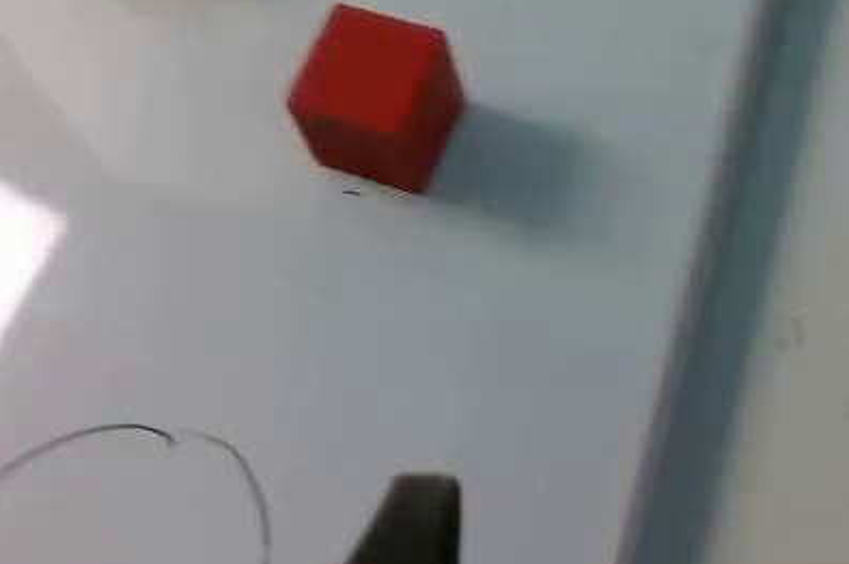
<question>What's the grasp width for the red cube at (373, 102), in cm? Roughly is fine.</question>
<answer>About 7cm</answer>
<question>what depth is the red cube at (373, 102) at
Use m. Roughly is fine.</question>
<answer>About 0.50m</answer>
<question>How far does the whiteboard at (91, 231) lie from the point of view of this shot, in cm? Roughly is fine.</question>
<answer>About 56cm</answer>
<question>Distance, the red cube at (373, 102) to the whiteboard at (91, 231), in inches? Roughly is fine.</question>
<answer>About 6in</answer>
